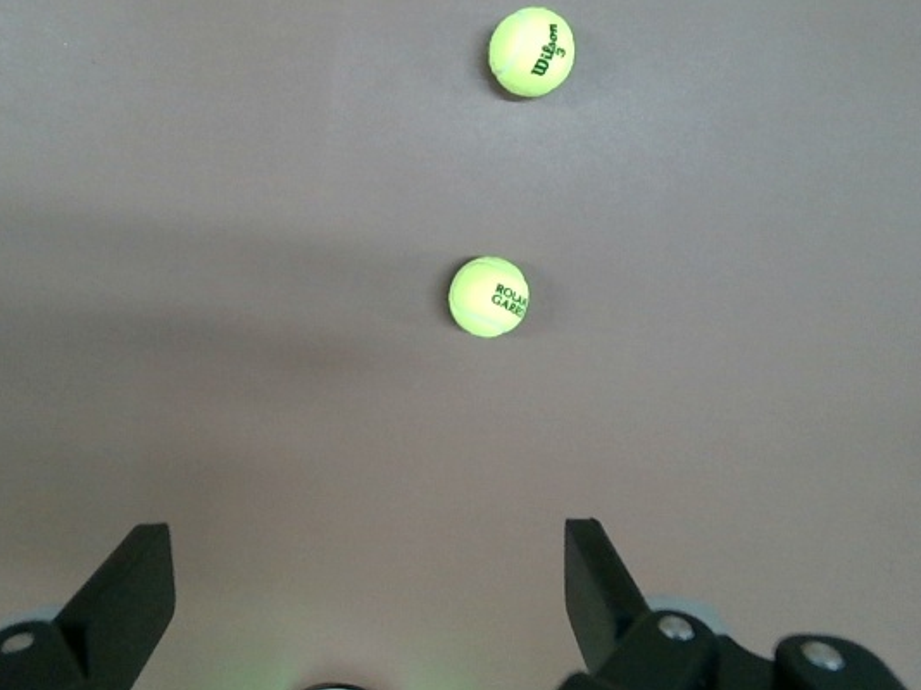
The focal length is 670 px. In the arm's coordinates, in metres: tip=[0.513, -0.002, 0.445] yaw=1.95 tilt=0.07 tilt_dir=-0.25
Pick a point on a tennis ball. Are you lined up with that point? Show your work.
Tennis ball: at (533, 40)
Where the gripper would land: (417, 268)
Gap right in the picture ~ 0.092 m
Gap up in the picture ~ 0.186 m
Picture right, in the arm's axes = (cos(yaw), sin(yaw)) = (cos(1.95), sin(1.95)) = (-0.370, 0.929)
Picture up, in the arm's axes = (-sin(yaw), cos(yaw)) = (-0.929, -0.370)
Move = gap right * picture right + gap up * picture up = 0.092 * (-0.370, 0.929) + 0.186 * (-0.929, -0.370) = (-0.207, 0.017) m
Target = tip + move = (0.513, -0.002) + (-0.207, 0.017) = (0.306, 0.015) m
Distance to move = sqrt((-0.207)**2 + 0.017**2) = 0.208 m
Lined up (within 0.02 m)? 0.208 >= 0.02, so no
